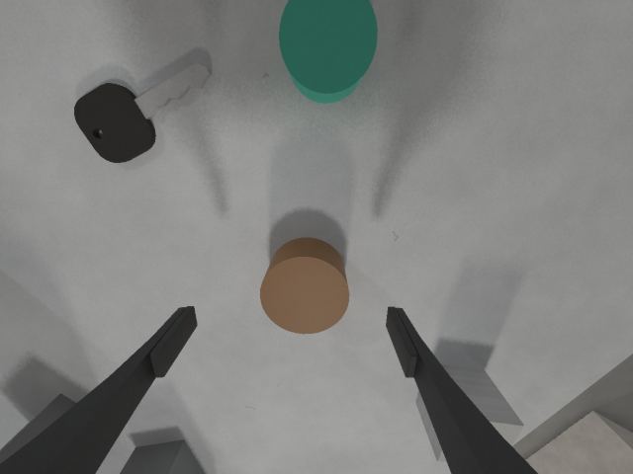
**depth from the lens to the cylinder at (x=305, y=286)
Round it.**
Roughly 0.11 meters

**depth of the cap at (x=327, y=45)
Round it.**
Roughly 0.08 meters

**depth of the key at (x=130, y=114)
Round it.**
Roughly 0.10 meters

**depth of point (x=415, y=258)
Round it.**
Roughly 0.13 meters

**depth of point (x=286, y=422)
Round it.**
Roughly 0.17 meters

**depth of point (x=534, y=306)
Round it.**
Roughly 0.13 meters

